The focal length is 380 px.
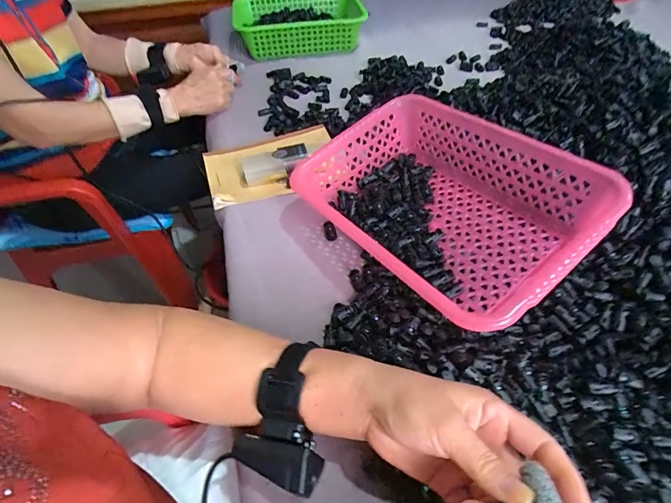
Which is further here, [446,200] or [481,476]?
[446,200]

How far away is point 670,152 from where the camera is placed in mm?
420

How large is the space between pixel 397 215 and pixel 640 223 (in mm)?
255

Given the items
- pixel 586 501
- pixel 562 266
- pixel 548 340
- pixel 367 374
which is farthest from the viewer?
pixel 548 340

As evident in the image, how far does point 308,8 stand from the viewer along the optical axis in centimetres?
95.3

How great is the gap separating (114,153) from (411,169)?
550mm

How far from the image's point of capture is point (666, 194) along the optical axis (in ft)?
1.312

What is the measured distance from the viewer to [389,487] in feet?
1.020

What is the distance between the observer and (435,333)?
376mm

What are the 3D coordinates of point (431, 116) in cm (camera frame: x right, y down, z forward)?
(12.6, -17.7, 50.3)

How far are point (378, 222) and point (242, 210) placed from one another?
19.7 cm

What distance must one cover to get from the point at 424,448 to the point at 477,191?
336mm

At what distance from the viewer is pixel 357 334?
15.08 inches

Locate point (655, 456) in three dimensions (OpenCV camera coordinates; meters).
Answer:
(0.258, 0.165, 0.308)

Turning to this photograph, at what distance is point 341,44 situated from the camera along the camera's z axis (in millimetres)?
883

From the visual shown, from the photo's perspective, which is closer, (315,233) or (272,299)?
(272,299)

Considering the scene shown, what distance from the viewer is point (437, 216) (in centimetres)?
47.3

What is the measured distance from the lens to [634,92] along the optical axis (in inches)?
19.12

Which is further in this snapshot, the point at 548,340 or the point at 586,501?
the point at 548,340

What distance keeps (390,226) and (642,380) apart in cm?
28.6

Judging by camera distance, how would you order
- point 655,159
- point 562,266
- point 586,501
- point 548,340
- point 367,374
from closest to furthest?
point 586,501
point 367,374
point 562,266
point 548,340
point 655,159

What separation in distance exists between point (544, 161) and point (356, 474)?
1.182 ft

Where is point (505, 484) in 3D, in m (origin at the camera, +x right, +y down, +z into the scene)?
(0.097, 0.133, 0.218)
